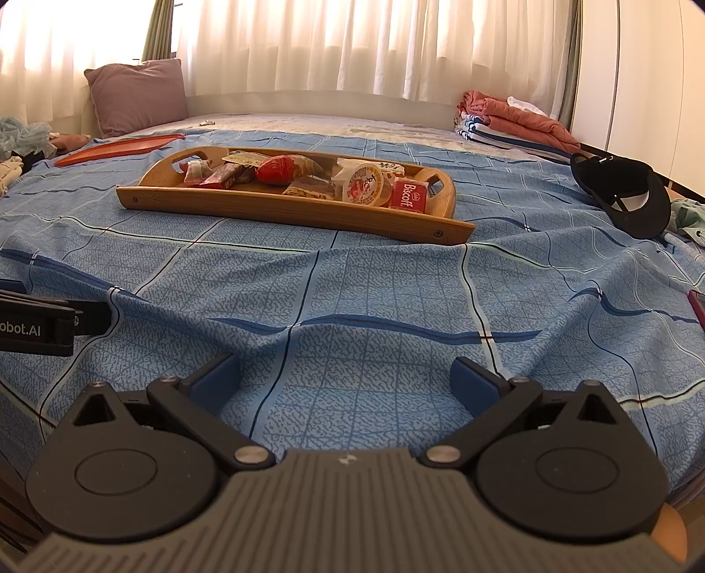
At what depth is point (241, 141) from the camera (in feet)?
2.242

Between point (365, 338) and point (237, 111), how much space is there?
73.55 inches

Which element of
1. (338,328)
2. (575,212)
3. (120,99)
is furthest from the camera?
(120,99)

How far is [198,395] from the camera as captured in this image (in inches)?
3.65

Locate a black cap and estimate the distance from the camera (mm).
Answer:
(625, 199), 559 mm

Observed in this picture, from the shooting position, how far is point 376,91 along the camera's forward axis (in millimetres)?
1492

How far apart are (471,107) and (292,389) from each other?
1.644m

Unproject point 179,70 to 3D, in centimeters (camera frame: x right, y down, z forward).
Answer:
(-96.1, -119.0, 138.1)

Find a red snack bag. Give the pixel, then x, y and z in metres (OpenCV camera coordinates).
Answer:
(278, 169), at (-0.079, -0.125, 0.346)

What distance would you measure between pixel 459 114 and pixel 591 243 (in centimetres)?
149.2

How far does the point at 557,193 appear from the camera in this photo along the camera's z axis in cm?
55.9

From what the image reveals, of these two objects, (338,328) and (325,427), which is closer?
(325,427)

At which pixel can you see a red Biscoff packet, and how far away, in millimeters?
[409, 195], 322 millimeters

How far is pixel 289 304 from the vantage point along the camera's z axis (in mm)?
188

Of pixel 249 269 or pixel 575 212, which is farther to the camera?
pixel 575 212

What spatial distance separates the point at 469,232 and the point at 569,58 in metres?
1.899

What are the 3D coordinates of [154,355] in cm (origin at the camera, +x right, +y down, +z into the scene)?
(-9.8, 3.7, 14.2)

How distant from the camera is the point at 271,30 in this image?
134.9cm

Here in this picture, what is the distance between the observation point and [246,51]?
1.416 meters

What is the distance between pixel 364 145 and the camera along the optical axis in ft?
2.449
